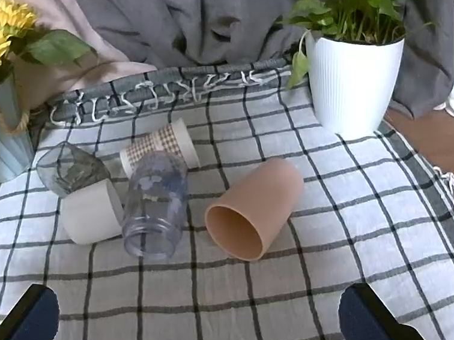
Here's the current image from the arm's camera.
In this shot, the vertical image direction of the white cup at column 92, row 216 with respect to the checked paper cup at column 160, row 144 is down.
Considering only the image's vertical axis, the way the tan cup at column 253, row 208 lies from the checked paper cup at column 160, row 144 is down.
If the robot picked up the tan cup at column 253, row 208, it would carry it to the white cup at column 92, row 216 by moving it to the left in the frame.
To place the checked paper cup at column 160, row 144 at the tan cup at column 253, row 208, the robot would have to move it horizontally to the right in the image.
